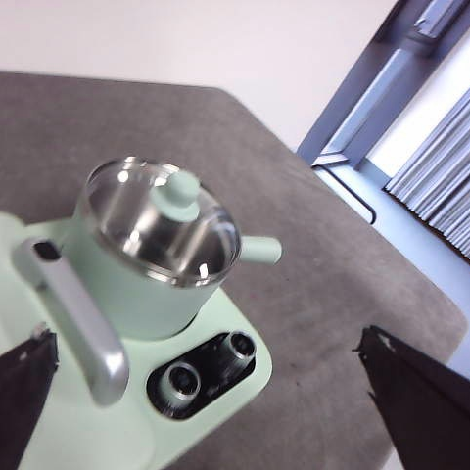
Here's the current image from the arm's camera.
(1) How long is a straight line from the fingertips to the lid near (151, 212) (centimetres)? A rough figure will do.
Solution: 28 cm.
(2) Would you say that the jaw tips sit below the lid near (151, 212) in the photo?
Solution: Yes.
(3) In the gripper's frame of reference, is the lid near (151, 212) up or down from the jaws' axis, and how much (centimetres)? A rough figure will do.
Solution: Down by 5 cm.
